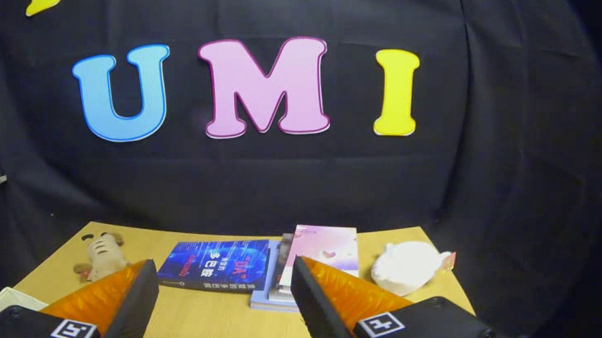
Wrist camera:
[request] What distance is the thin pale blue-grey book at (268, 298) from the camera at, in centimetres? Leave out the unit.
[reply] 49.4
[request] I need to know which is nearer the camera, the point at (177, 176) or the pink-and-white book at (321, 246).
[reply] pink-and-white book at (321, 246)
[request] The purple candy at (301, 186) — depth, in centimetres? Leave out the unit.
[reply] Purple candy not found.
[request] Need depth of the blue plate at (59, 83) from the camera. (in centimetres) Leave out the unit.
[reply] Can't see any blue plate.
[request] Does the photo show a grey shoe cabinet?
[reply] No.
